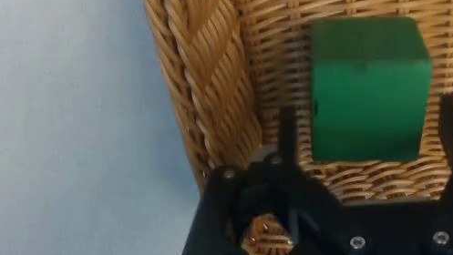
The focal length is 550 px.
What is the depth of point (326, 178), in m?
0.322
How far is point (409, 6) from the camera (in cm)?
26.7
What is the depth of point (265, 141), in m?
0.305
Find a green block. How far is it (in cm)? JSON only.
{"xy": [371, 62], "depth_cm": 22.7}
